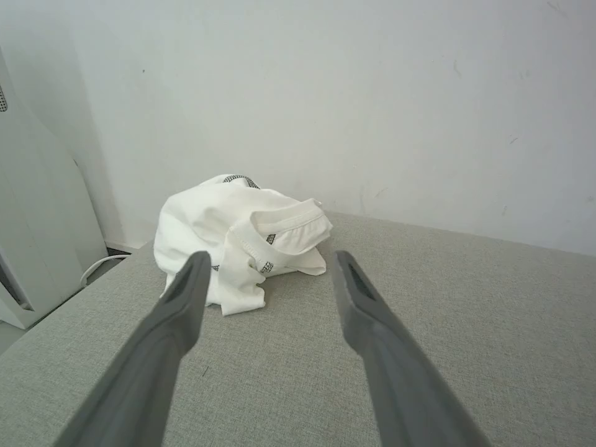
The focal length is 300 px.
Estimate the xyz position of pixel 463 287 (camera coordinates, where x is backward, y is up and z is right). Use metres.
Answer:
(-0.332, -0.069, 0.179)

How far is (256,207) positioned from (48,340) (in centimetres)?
24.6

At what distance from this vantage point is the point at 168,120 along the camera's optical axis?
29.13 inches

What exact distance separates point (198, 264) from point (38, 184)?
879 mm

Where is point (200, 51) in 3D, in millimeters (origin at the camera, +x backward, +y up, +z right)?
(-643, 366, -207)

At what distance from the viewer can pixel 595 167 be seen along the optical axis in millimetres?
519

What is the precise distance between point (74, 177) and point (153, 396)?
1040 mm

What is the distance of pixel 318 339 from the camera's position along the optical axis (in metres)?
0.266

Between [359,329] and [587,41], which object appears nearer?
[359,329]

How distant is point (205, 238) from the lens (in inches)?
11.45

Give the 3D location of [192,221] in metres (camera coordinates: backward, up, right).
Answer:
(-0.291, 0.002, -0.102)

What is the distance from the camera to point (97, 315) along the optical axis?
301mm

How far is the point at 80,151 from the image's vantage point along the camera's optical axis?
88.1 cm

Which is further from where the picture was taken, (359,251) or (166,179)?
(166,179)

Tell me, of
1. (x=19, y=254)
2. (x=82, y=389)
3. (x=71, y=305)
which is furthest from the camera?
(x=19, y=254)

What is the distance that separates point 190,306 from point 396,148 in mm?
598

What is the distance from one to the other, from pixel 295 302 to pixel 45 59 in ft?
3.199

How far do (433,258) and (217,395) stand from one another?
0.969ft

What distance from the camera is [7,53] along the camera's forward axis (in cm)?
80.6

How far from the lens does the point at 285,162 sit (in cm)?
69.3

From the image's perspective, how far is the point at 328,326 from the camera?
0.279m

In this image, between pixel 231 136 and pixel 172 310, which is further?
pixel 231 136

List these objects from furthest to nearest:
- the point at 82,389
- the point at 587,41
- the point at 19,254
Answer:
the point at 19,254, the point at 587,41, the point at 82,389
